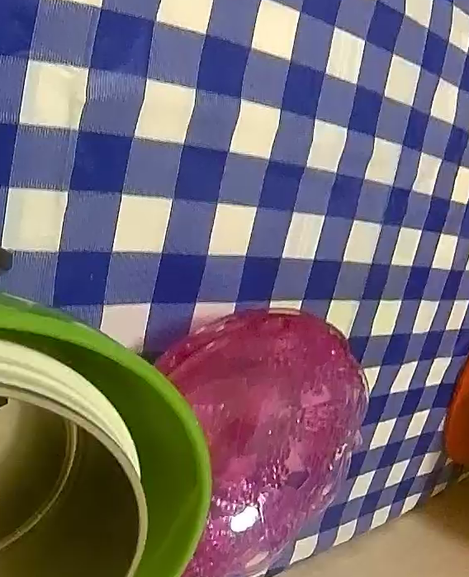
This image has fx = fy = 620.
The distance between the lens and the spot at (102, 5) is 237 mm.
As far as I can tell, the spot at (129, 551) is 157 mm from the camera.
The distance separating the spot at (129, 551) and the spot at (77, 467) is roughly 34 mm.
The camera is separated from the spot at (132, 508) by 156 mm.
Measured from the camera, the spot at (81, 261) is 276 mm away.
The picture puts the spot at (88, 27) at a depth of 237 mm.
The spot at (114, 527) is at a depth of 164 mm.
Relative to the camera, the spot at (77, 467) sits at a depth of 178 mm.
